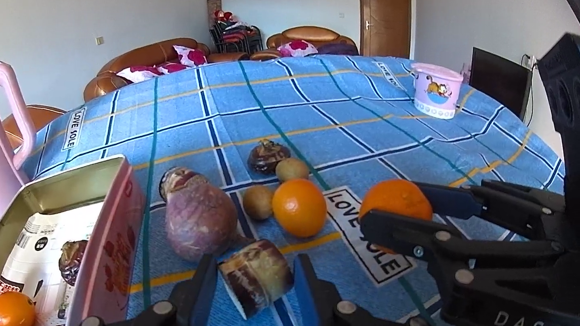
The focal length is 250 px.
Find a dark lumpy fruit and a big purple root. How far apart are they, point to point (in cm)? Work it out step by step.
Dark lumpy fruit: pixel (268, 156), depth ≈ 21.6 cm
Big purple root: pixel (199, 221), depth ≈ 13.1 cm
Gap in the image plane ≈ 6.5 cm
Depth gap = 21.6 - 13.1 = 8.5 cm
Distance = sqrt(gap in the image plane^2 + depth gap^2) = sqrt(6.5^2 + 8.5^2) = 10.7 cm
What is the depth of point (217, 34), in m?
3.29
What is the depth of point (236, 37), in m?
3.20
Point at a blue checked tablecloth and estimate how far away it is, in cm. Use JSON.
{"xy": [342, 132], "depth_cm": 27.8}
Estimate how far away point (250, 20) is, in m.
3.42
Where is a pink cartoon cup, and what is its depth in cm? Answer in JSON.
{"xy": [437, 90], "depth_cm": 29.8}
